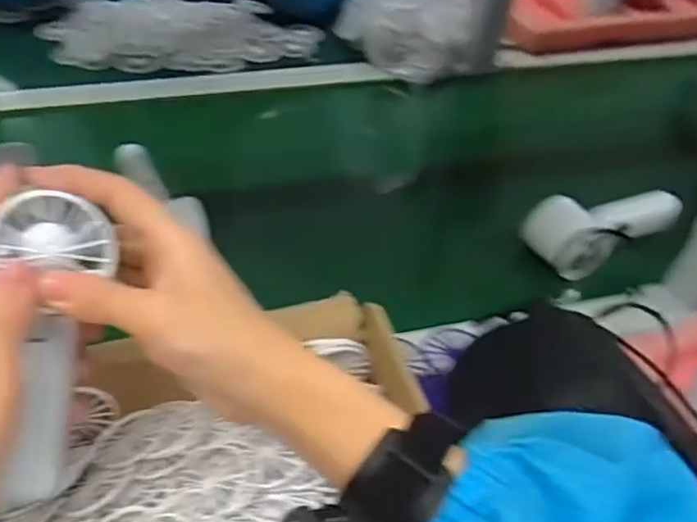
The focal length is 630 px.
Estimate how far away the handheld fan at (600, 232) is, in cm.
57.4
